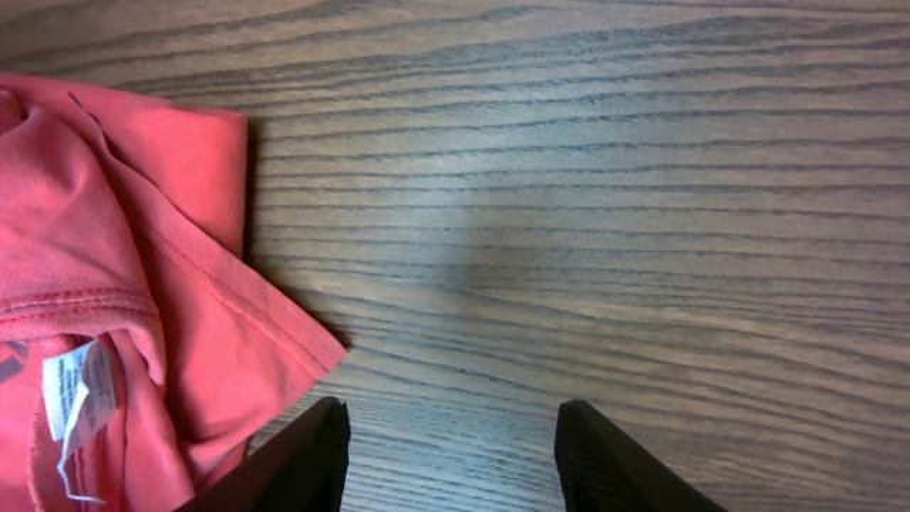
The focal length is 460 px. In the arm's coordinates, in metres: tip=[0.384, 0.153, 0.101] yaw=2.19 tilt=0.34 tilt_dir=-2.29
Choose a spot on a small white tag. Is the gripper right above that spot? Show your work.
Small white tag: at (77, 381)
Going straight down, the gripper lands at: (471, 308)
Offset right in the picture ≈ -0.137 m
Offset up in the picture ≈ -0.018 m
Picture right, in the arm's axes = (cos(yaw), sin(yaw)) = (cos(2.19), sin(2.19)) = (-0.580, 0.814)
Picture up, in the arm's axes = (-sin(yaw), cos(yaw)) = (-0.814, -0.580)
Move = offset right * picture right + offset up * picture up = -0.137 * (-0.580, 0.814) + (-0.018) * (-0.814, -0.580) = (0.094, -0.101) m
New position = tip + move = (0.384, 0.153) + (0.094, -0.101) = (0.478, 0.052) m
Distance to move = sqrt(0.094^2 + (-0.101)^2) = 0.138 m
Lined up (within 0.02 m)? 0.138 >= 0.02, so no
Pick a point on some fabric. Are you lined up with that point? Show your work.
Fabric: at (124, 275)
Going straight down, the gripper lands at: (471, 308)
Offset right in the picture ≈ -0.121 m
Offset up in the picture ≈ 0.020 m
Picture right, in the arm's axes = (cos(yaw), sin(yaw)) = (cos(2.19), sin(2.19)) = (-0.580, 0.814)
Picture up, in the arm's axes = (-sin(yaw), cos(yaw)) = (-0.814, -0.580)
Move = offset right * picture right + offset up * picture up = -0.121 * (-0.580, 0.814) + 0.020 * (-0.814, -0.580) = (0.054, -0.110) m
New position = tip + move = (0.384, 0.153) + (0.054, -0.110) = (0.438, 0.043) m
Distance to move = sqrt(0.054^2 + (-0.110)^2) = 0.123 m
Lined up (within 0.02 m)? 0.123 >= 0.02, so no
